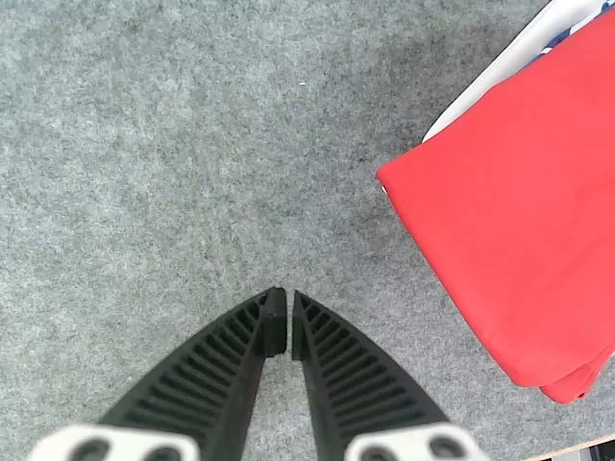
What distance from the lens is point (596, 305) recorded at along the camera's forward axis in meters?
0.210

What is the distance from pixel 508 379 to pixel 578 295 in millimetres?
115

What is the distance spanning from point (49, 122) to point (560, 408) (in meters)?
0.379

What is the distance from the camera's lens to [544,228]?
0.212 meters

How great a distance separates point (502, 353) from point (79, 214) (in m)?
0.244

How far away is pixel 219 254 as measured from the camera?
0.264 metres

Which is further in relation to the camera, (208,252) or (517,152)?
(208,252)

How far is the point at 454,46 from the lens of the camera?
26.0 centimetres

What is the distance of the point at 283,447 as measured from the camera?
0.288m

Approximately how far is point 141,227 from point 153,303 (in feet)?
0.153

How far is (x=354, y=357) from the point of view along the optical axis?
10.5 centimetres

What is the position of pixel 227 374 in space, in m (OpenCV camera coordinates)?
(-0.020, 0.032, 0.097)

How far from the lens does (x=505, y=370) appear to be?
22.3cm

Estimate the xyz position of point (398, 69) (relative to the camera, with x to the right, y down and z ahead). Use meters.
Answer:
(0.049, -0.096, 0.259)

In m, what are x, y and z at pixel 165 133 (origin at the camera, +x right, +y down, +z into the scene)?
(-0.087, -0.056, 0.250)

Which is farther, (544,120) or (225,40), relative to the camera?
(225,40)

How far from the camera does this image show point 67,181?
0.814 ft

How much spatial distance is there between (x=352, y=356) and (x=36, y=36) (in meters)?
0.247

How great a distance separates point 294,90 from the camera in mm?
254

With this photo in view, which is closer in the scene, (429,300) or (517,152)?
(517,152)

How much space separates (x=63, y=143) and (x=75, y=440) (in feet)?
0.716

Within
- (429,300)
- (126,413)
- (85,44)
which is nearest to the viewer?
(126,413)

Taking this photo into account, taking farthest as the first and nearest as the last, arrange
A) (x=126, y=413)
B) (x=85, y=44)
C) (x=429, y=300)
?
(x=429, y=300) > (x=85, y=44) > (x=126, y=413)
